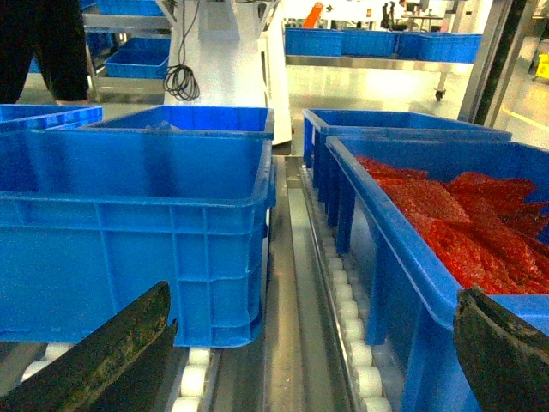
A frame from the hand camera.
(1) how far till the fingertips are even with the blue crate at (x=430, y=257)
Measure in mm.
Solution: Ignoring sideways offset, the blue crate at (x=430, y=257) is ahead of the fingertips along the tool axis by 102 millimetres.
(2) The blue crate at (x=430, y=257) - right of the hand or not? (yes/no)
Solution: Yes
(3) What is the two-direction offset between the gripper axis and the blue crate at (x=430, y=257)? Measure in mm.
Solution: The in-plane displacement from the gripper axis to the blue crate at (x=430, y=257) amounts to 85 millimetres to the right and 64 millimetres down.
